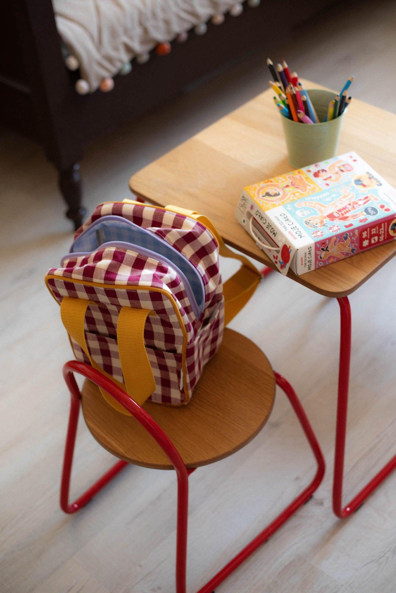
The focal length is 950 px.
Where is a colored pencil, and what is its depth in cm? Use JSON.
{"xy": [309, 103], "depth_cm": 143.7}
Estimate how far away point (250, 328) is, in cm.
190.7
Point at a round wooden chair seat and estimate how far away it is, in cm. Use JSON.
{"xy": [197, 420], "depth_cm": 135.1}
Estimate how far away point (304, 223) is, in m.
1.329
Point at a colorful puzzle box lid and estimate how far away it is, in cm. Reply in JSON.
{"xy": [310, 180], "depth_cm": 140.6}
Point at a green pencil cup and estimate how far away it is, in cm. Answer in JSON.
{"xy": [313, 134], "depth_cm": 144.6}
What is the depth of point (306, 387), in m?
1.781
